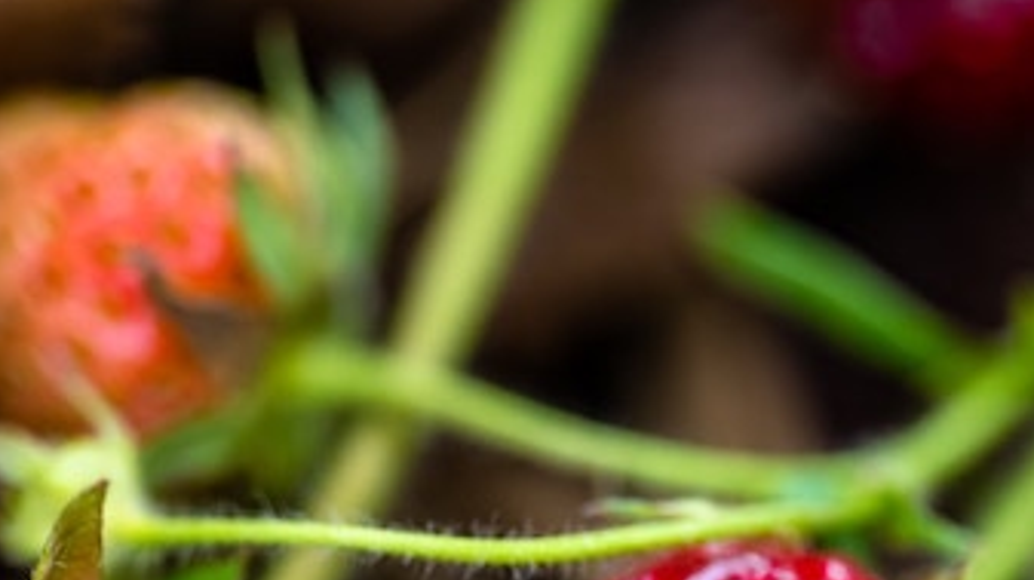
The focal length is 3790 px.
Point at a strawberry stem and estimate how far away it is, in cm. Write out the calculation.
Position in the image: (477, 541)
Endpoints: (115, 541), (845, 523)
Span in pixels = √((845 − 115)² + (541 − 523)²) = 730 px
Actual span ≈ 2.5 cm
Distance = focal length × actual span / span in pixels = 3790 × 2.5 / 730 = 13.0 cm
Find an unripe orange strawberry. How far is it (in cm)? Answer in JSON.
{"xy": [96, 253], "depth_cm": 15.6}
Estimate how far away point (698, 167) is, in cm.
18.2
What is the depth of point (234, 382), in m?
0.154
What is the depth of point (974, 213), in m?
0.186
